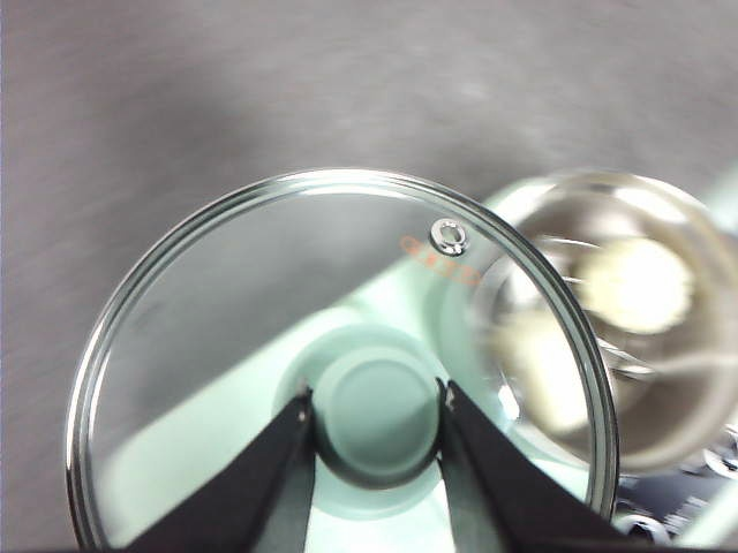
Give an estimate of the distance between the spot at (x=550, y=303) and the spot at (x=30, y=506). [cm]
35.0
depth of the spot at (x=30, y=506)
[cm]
33.3
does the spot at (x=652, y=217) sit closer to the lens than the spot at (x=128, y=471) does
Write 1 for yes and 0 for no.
0
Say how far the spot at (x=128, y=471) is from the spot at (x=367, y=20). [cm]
41.5
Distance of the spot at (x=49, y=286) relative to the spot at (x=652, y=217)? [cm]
39.0
